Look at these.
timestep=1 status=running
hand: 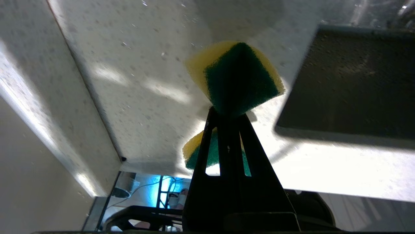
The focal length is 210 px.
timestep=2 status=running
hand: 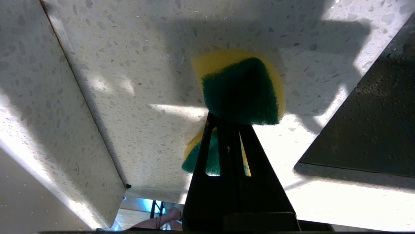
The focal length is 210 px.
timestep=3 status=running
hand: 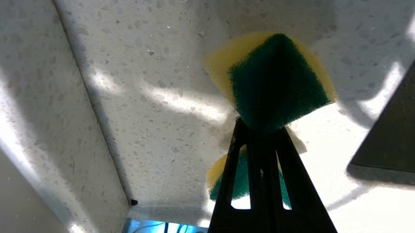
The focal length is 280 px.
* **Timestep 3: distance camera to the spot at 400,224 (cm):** 20
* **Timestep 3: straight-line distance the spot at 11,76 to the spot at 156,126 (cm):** 8
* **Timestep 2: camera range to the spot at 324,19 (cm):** 9
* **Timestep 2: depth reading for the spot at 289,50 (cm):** 10
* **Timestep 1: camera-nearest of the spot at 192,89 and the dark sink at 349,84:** spot at 192,89
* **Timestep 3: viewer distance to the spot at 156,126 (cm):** 17
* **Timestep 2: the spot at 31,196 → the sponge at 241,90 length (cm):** 14
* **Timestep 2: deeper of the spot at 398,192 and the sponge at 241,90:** spot at 398,192
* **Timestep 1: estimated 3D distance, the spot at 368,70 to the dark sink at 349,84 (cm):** 5
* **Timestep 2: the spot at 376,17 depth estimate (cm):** 8
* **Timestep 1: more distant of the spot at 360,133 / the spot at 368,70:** spot at 368,70
